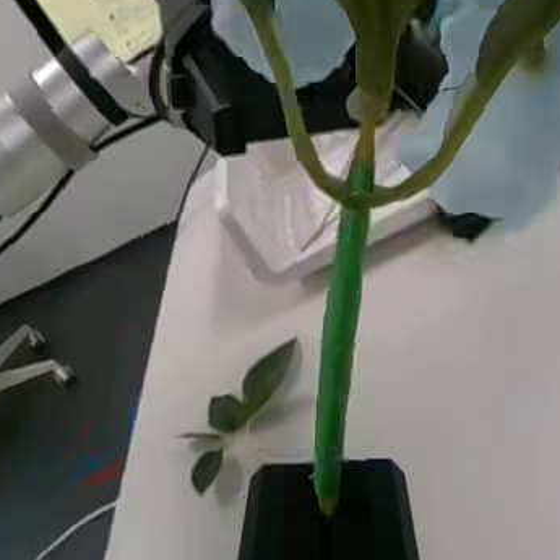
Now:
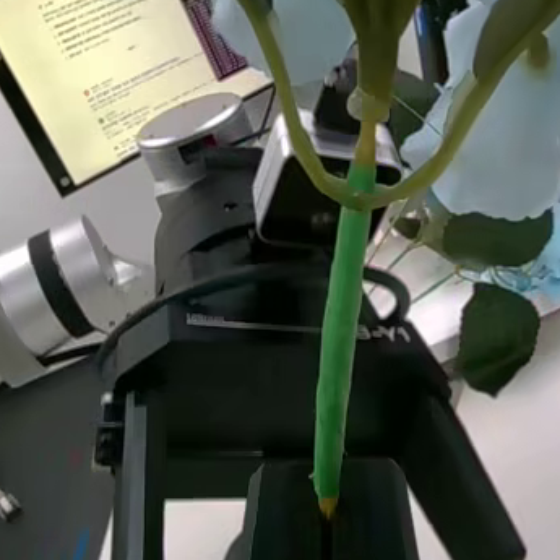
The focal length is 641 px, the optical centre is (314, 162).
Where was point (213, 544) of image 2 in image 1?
[235, 370]
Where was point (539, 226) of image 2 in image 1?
hidden
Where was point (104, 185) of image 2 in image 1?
hidden
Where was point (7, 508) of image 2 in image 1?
[64, 377]
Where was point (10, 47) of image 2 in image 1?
out of view
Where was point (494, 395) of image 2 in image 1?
[471, 241]
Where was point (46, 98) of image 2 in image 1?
out of view
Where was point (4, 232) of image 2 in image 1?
hidden
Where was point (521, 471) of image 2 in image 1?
[489, 299]
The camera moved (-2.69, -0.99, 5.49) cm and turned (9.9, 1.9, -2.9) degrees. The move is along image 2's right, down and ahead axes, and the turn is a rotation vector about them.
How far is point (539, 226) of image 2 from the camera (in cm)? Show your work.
Same point in image 1: hidden, so can't triangulate
Depth by eye ~ 50.6 cm
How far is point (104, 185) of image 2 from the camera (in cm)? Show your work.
Same point in image 1: hidden, so can't triangulate
Depth by eye ~ 228.2 cm
